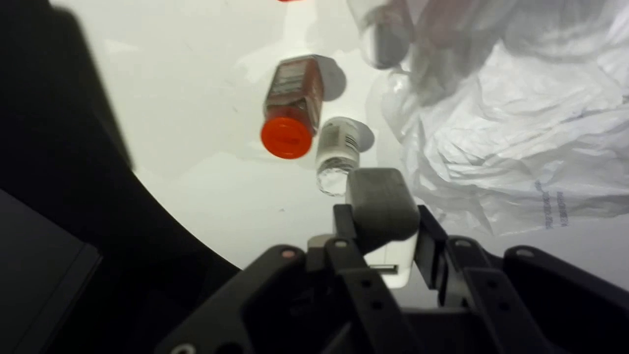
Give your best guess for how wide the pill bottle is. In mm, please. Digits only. 43
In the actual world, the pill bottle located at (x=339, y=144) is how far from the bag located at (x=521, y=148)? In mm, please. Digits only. 204
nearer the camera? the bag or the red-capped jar red-capped jar
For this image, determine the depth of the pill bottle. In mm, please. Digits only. 366
